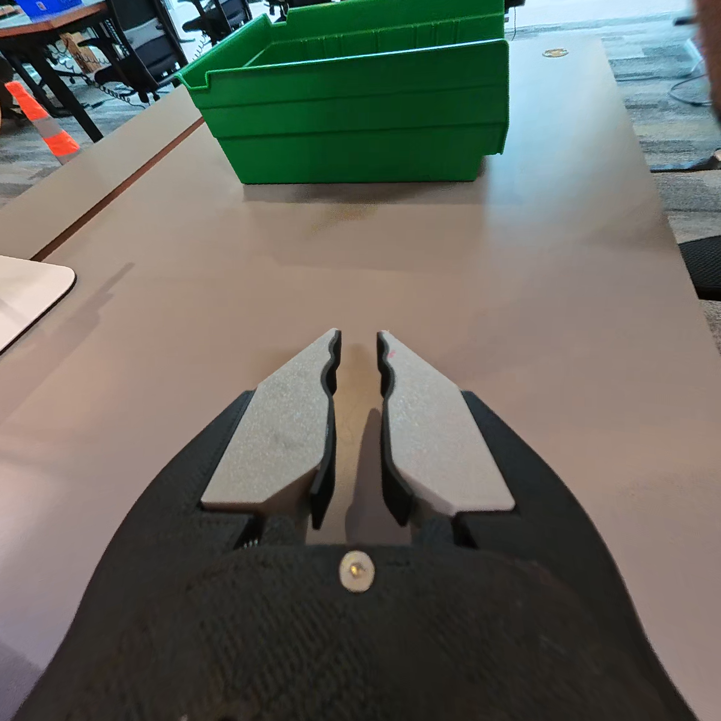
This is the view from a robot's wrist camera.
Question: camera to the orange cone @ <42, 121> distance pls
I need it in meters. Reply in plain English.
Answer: The orange cone @ <42, 121> is at a depth of 1.237 meters.

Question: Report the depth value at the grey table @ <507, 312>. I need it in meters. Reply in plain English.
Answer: The grey table @ <507, 312> lies at roughly 0.212 meters from the camera.

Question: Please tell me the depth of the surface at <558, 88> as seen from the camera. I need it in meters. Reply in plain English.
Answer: The estimated depth of the surface at <558, 88> from the camera is 0.390 meters.

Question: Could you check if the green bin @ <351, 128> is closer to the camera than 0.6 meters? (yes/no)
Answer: yes

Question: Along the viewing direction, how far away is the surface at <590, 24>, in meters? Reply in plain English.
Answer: Relative to the camera, the surface at <590, 24> sits at a depth of 2.647 meters.

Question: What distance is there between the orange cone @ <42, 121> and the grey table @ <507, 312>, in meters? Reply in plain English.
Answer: A string stretched from the orange cone @ <42, 121> to the grey table @ <507, 312> would measure 1.977 meters.

